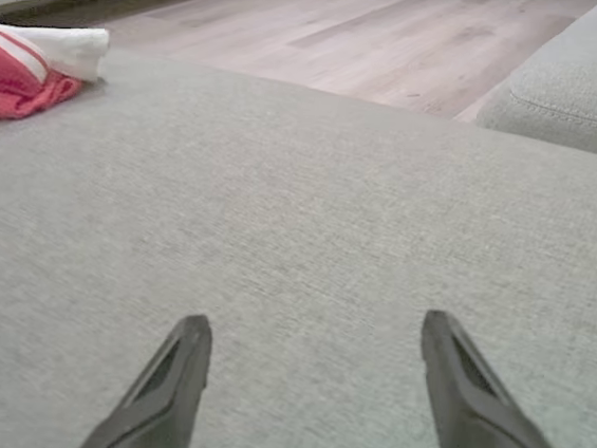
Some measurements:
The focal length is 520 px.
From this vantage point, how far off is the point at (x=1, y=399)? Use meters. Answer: 0.168 m.
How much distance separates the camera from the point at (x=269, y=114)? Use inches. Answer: 14.2 in.
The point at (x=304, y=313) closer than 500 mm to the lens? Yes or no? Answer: Yes.
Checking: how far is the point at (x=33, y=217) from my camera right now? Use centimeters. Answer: 25.7 cm.
